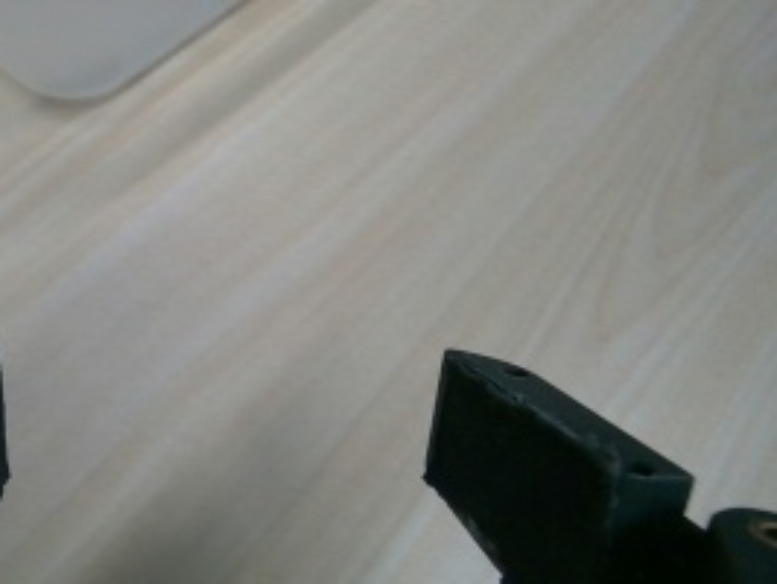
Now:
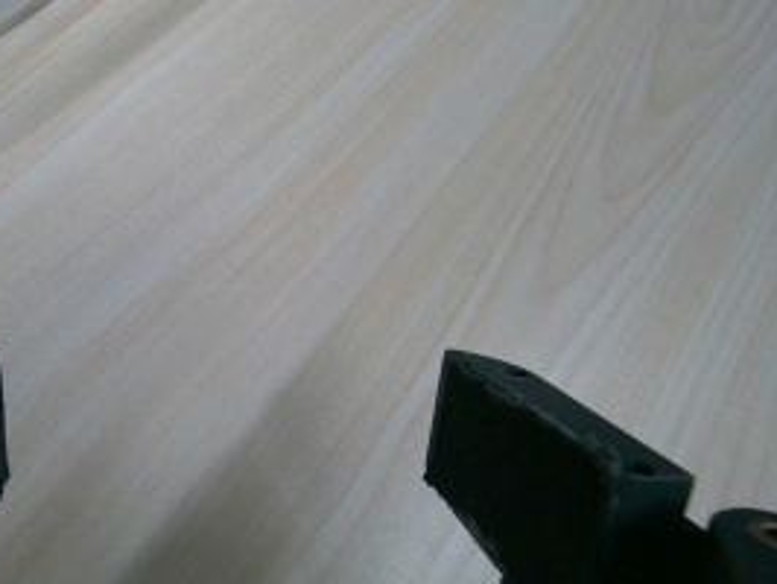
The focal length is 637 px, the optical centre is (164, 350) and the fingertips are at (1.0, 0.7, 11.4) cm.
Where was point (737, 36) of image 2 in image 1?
out of view
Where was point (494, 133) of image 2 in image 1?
[552, 193]
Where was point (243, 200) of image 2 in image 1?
[322, 247]
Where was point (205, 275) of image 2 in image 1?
[287, 313]
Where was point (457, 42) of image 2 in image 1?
[518, 109]
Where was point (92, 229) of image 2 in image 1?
[189, 268]
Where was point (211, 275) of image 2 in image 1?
[293, 313]
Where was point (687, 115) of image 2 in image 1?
[739, 179]
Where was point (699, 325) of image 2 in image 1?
[749, 375]
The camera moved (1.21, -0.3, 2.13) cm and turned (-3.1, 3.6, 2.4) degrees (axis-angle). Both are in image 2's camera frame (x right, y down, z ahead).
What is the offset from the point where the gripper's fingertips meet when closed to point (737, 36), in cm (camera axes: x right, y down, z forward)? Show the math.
Match in image 1: out of view, so can't triangulate
Estimated depth ≈ 20.8 cm
Right of the camera ≈ 18.9 cm
Down from the camera ≈ -10.4 cm
From the fingertips = (right, down, depth) − fingertips = (18.9, -10.4, 20.8) − (1.0, 0.7, 11.4) = (17.9, -11.1, 9.4) cm
Between the fingers? no
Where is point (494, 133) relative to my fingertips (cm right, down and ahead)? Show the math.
Match in image 1: (552, 193)
Lens distortion: small
With the camera's turn undone = (552, 193) rotated by (3.1, -3.6, -2.4) degrees = (497, 147)
Shift in y = 147 − 133 = 14 px
Pixels from centre = 147 − 350 = -203 px
Depth = (focal length × move down − pixels from centre × move ahead) / shift = (637 × (-0.3) − (-203) × 2.13) / 14 = (-191.1 − (-432.39)) / 14 = 241.29 / 14 = 17.2 cm
Right of the camera = (x − centre x) × depth / focal length = (494 − 164) × 17.2 / 637 = 8.9 cm
Down from the camera = (y − centre y) × depth / focal length = (133 − 350) × 17.2 / 637 = -5.9 cm
From the fingertips = (right, down, depth) − fingertips = (8.9, -5.9, 17.2) − (1.0, 0.7, 11.4) = (7.9, -6.6, 5.8) cm
Between the fingers? no
